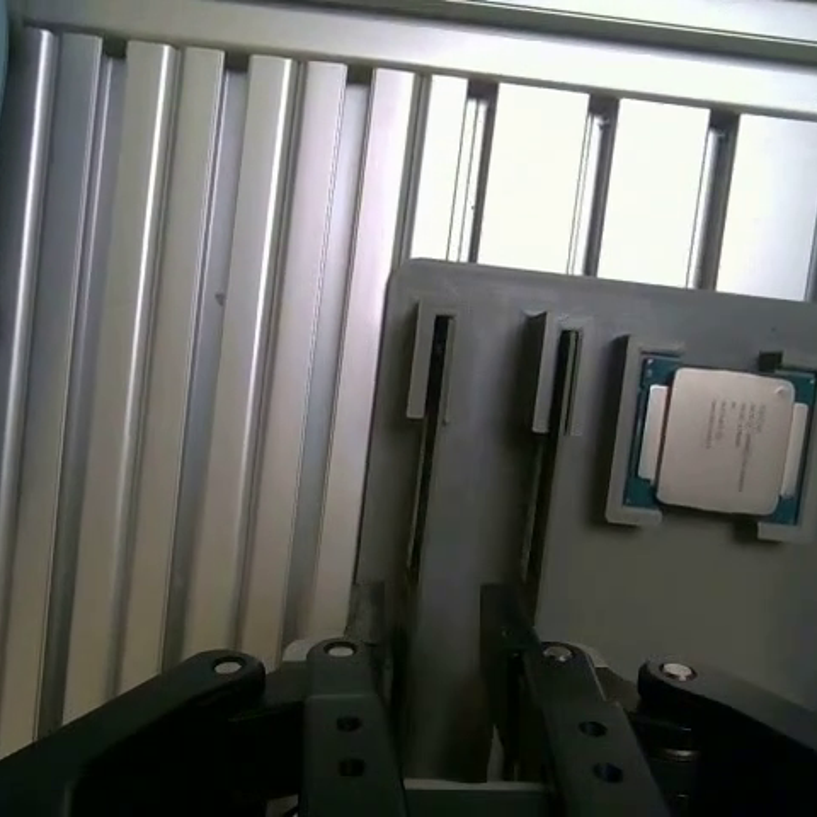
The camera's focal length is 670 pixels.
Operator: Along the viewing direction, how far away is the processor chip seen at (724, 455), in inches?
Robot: around 7.9 in
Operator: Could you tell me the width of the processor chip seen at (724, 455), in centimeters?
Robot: around 3.9 cm
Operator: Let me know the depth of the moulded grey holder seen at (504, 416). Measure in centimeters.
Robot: around 21.5 cm
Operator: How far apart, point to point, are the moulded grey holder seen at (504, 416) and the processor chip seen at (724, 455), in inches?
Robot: around 2.6 in
